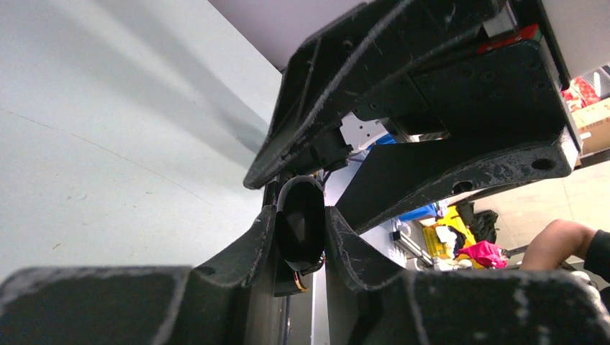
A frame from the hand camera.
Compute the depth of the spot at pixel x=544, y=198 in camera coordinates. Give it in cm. It's about 398.7 cm away.
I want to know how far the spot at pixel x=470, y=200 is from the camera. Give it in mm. Looks like 4097 mm.
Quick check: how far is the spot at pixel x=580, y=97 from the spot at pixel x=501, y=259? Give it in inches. Around 103.4 in.
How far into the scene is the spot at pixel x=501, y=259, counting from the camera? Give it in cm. About 218.4 cm.
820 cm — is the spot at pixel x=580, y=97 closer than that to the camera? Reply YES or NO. YES.
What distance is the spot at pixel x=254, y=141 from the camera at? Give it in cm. The camera is 59.2 cm from the spot at pixel x=254, y=141.
